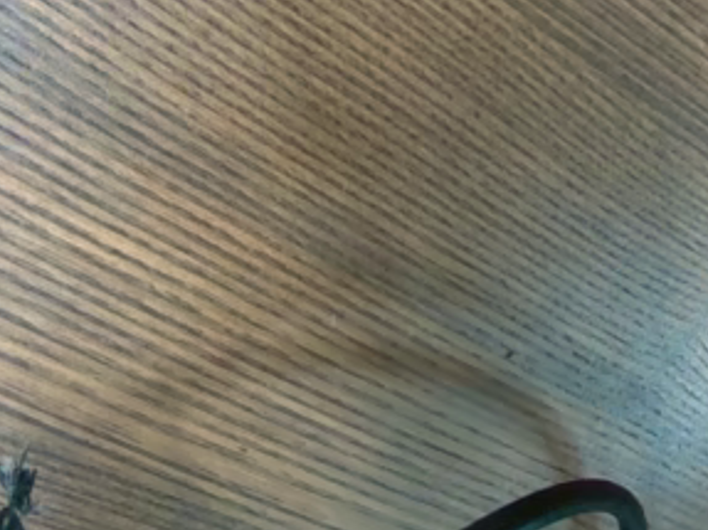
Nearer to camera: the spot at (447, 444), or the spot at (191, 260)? The spot at (191, 260)
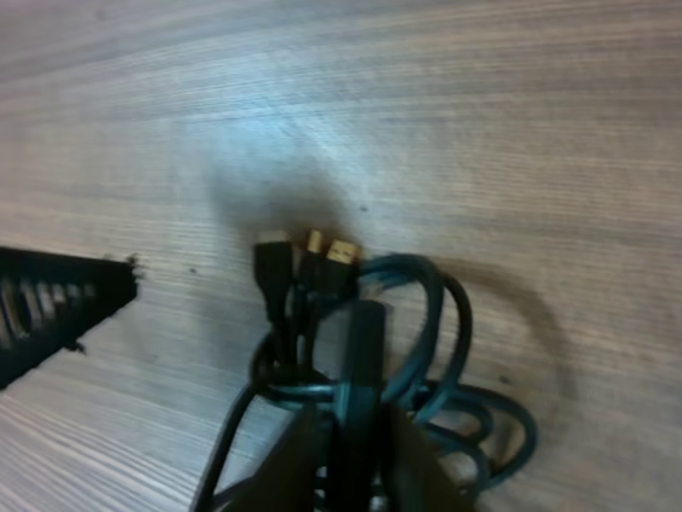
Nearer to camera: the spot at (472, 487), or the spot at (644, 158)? The spot at (644, 158)
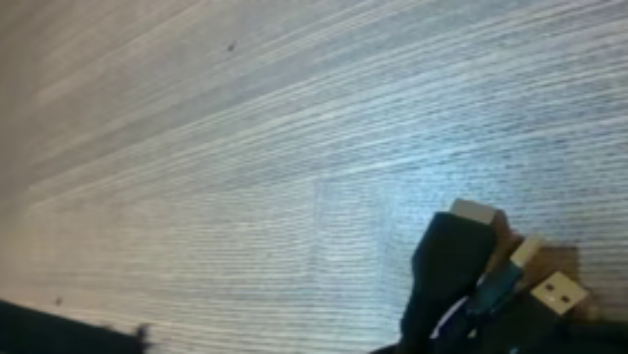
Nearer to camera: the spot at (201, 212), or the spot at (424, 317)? The spot at (424, 317)
